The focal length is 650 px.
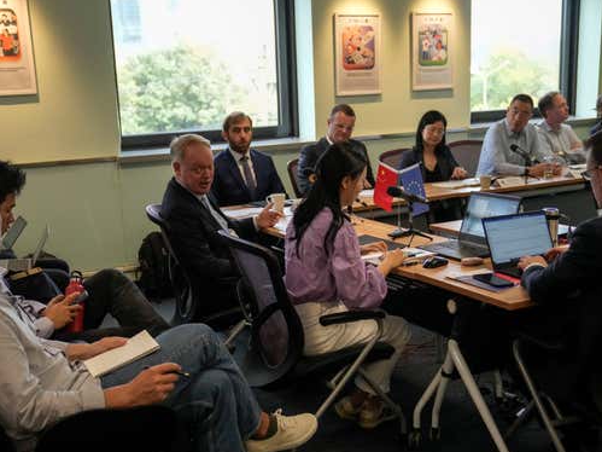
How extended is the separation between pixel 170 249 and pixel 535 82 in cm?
574

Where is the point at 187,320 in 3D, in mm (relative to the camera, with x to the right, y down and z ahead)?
(-522, 436, 2945)

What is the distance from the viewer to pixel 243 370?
2473 mm

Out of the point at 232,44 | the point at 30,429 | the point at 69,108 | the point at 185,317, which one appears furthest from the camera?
the point at 232,44

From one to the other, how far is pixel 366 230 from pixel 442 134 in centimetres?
165

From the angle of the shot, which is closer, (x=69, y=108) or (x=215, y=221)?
(x=215, y=221)

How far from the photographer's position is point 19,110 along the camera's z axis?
4.64 metres

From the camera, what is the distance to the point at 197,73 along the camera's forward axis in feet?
18.2

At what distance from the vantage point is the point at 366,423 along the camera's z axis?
272 centimetres

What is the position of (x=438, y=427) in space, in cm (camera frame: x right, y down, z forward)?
(55, 80, 260)

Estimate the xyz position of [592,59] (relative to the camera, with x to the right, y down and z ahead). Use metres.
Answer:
(3.24, -1.84, 7.37)

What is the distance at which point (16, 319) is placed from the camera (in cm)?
160

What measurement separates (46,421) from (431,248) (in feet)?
6.09

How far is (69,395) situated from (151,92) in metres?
4.15

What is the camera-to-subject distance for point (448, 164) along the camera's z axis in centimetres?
489

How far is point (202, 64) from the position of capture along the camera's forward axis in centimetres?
554

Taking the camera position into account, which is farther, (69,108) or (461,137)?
(461,137)

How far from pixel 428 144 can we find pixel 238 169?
1412 millimetres

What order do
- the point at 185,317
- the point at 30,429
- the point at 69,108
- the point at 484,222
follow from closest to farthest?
the point at 30,429
the point at 484,222
the point at 185,317
the point at 69,108

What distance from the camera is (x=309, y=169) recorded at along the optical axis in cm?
459

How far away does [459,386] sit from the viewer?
121 inches

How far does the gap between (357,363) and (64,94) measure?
11.3 ft

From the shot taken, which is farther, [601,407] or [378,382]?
[378,382]
